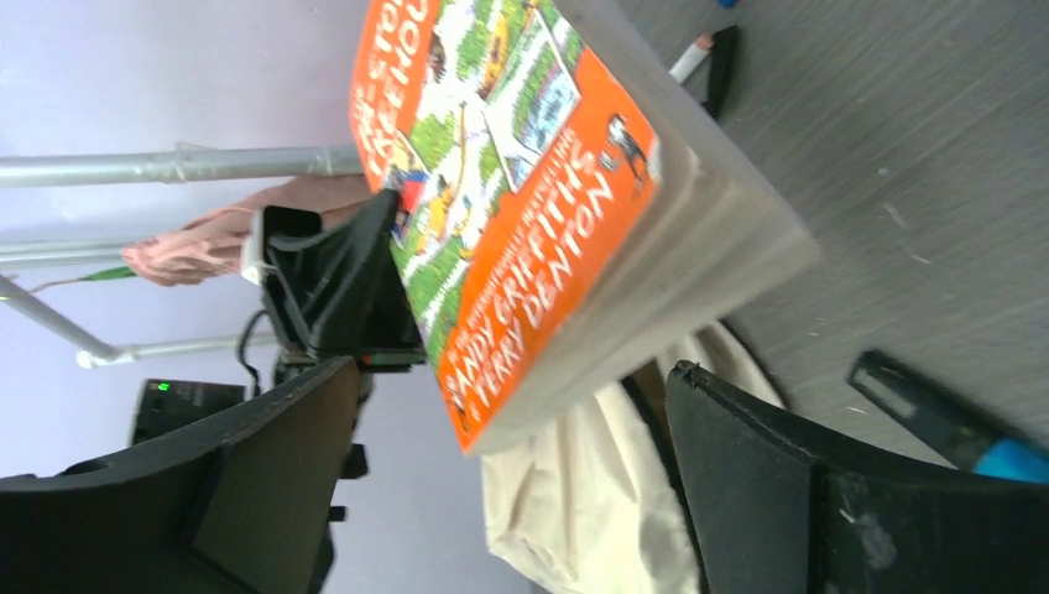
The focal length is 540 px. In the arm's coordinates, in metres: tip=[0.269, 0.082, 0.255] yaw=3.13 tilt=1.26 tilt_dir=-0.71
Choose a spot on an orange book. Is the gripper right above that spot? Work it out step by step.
Orange book: at (500, 126)
Where the gripper would land: (558, 361)
Offset right in the picture ≈ -0.031 m
Offset up in the picture ≈ 0.069 m
Picture right, in the arm's axes = (cos(yaw), sin(yaw)) = (cos(3.13), sin(3.13)) = (-1.000, 0.012)
Picture up, in the arm's axes = (-sin(yaw), cos(yaw)) = (-0.012, -1.000)
Move = offset right × picture right + offset up × picture up = -0.031 × (-1.000, 0.012) + 0.069 × (-0.012, -1.000) = (0.030, -0.069) m
Target = tip + move = (0.269, 0.082) + (0.030, -0.069) = (0.299, 0.013) m
Length of the move = √(0.030² + (-0.069)²) = 0.075 m
Lined up (within 0.02 m)? 0.075 ≥ 0.02, so no
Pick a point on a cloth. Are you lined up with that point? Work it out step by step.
Cloth: at (191, 254)
Where the gripper would land: (558, 361)
Offset right in the picture ≈ -0.324 m
Offset up in the picture ≈ 0.003 m
Picture right, in the arm's axes = (cos(yaw), sin(yaw)) = (cos(3.13), sin(3.13)) = (-1.000, 0.012)
Picture up, in the arm's axes = (-sin(yaw), cos(yaw)) = (-0.012, -1.000)
Move = offset right × picture right + offset up × picture up = -0.324 × (-1.000, 0.012) + 0.003 × (-0.012, -1.000) = (0.324, -0.007) m
Target = tip + move = (0.269, 0.082) + (0.324, -0.007) = (0.593, 0.075) m
Length of the move = √(0.324² + (-0.007)²) = 0.324 m
Lined up (within 0.02 m)? 0.324 ≥ 0.02, so no
